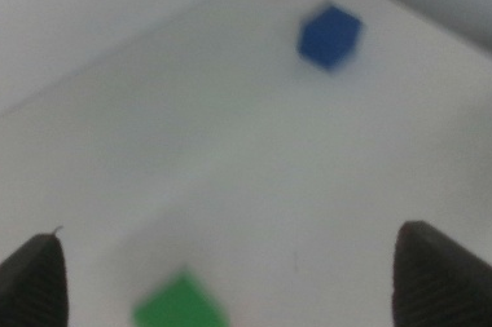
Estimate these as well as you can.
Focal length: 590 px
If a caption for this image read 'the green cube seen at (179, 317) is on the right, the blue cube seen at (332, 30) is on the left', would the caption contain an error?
yes

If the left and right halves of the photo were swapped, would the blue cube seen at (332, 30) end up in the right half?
no

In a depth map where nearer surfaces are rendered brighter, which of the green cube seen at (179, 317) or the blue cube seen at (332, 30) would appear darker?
the blue cube

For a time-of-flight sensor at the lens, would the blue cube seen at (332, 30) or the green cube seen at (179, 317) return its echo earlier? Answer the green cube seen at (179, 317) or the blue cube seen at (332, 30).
the green cube

